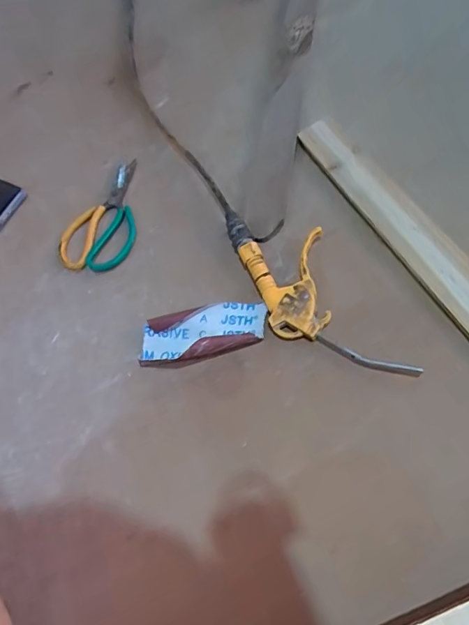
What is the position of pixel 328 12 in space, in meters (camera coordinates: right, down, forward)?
(0.139, -0.445, 0.642)

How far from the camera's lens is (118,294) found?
535 mm

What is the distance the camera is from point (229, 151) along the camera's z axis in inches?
23.64

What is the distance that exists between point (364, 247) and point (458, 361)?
0.495 ft

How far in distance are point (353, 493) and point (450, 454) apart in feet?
0.283

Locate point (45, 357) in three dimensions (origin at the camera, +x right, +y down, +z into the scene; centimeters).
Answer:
(-23.2, 5.5, 52.9)

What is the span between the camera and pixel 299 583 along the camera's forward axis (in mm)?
353

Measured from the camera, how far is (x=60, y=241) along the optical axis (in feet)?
1.950

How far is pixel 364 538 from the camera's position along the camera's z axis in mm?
353

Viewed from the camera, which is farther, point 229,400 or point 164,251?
point 164,251

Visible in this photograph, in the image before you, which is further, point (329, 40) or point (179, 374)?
point (329, 40)

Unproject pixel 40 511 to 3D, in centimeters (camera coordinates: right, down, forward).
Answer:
(-19.9, 20.5, 44.6)

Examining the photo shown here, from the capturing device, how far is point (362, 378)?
1.348 ft

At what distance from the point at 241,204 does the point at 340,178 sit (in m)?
0.121

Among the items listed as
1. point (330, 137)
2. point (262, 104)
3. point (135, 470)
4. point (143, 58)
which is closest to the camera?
point (135, 470)

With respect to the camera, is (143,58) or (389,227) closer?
(389,227)

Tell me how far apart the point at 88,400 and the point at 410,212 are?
15.68 inches

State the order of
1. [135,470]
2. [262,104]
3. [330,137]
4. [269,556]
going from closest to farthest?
[269,556] < [135,470] < [330,137] < [262,104]

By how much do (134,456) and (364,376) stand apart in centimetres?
24.5

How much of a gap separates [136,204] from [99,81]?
1.073ft

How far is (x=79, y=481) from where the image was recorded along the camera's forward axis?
1.470ft

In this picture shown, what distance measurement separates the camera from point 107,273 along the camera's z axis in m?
0.552

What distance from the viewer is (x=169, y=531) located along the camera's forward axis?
406mm
